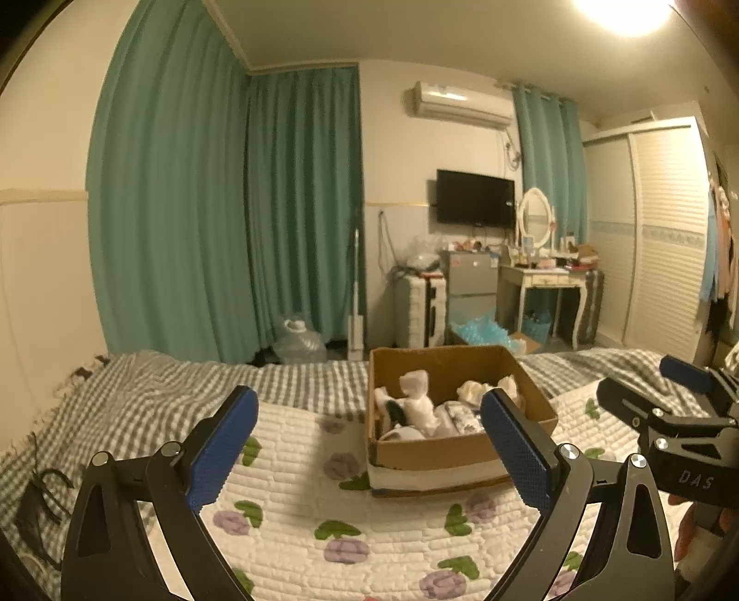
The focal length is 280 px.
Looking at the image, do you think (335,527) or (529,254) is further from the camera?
(529,254)

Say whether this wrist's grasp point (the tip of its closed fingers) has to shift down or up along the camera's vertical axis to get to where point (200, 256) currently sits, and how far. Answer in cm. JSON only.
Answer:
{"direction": "up", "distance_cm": 32.1}

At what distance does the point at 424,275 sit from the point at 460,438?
5.427 ft

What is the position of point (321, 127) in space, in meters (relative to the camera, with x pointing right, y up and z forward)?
(-0.362, 1.462, 1.914)

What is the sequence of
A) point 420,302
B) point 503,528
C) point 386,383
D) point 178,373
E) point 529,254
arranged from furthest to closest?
point 529,254
point 420,302
point 178,373
point 386,383
point 503,528

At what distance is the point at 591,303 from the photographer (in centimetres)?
196.3

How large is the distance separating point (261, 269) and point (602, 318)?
3.129m

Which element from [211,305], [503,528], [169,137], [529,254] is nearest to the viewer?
[503,528]

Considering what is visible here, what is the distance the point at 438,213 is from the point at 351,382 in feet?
6.142

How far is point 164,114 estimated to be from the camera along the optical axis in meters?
0.767

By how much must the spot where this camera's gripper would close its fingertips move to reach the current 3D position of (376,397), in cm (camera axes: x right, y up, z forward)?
(1.3, -8.2, 24.4)

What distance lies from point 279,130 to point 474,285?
6.315 ft

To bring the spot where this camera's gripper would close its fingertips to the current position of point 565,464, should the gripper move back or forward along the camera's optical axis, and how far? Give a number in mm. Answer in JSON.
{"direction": "back", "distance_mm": 72}

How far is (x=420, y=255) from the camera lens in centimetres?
190.4

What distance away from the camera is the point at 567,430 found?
0.343m

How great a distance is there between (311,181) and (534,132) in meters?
2.091

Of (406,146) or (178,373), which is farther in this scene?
(406,146)

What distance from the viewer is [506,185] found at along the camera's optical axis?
6.667 ft

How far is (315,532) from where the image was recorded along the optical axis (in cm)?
25.3

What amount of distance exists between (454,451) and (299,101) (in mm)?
2509

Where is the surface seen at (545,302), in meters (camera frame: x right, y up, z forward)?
(1.653, 0.081, 2.266)

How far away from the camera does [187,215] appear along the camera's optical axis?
113.3 centimetres

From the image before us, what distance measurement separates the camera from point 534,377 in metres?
0.506

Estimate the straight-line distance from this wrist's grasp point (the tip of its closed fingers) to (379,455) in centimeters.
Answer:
16.1

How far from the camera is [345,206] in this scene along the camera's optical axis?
2.126 meters

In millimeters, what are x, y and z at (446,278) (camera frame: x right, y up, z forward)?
(537, 219, 1872)

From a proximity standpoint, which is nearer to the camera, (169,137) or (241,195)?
(169,137)
